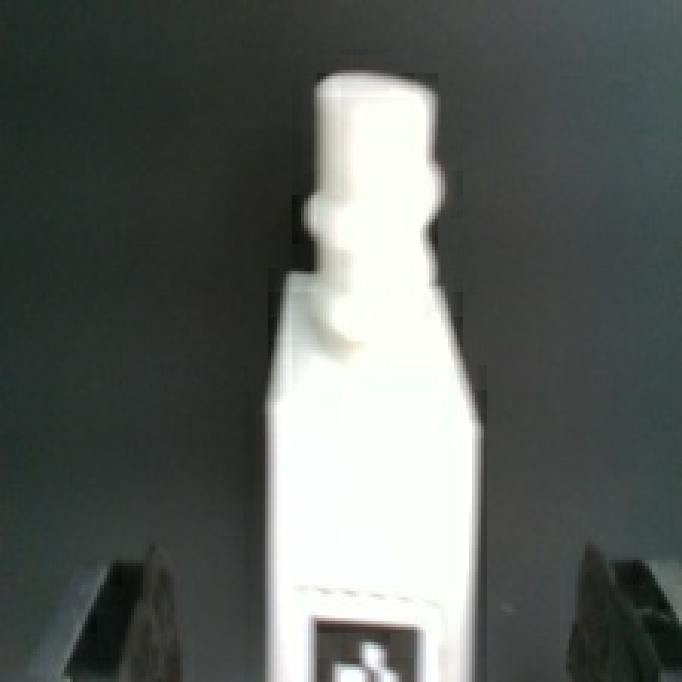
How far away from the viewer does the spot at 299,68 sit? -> 0.108 m
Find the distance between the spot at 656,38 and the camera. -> 0.107 m
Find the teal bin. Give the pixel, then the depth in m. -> I can't tell, because I don't see any teal bin.
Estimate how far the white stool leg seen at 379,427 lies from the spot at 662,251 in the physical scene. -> 0.075 m
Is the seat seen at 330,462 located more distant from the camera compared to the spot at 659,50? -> I can't find the seat in this picture.
